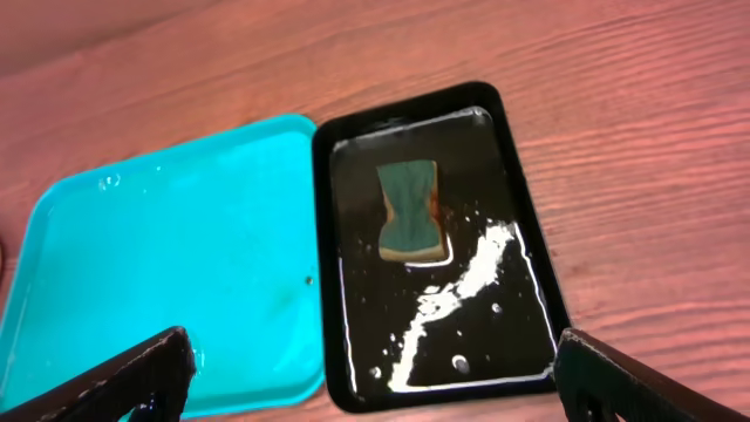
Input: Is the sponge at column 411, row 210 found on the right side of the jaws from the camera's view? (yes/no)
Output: yes
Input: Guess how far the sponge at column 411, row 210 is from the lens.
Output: 34.5 centimeters
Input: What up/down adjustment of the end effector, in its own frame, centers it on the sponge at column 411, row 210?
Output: down 7.3 centimeters
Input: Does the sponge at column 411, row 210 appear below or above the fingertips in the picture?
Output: above
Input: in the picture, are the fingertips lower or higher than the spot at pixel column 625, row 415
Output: higher
